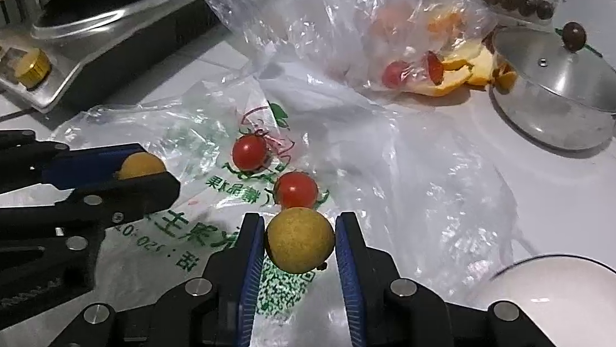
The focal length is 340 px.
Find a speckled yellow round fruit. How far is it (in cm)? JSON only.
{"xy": [299, 234], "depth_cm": 10.8}
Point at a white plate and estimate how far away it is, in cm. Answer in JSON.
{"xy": [565, 287], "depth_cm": 14.6}
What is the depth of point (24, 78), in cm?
25.0
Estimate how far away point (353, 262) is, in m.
0.090
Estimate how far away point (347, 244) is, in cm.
9.9
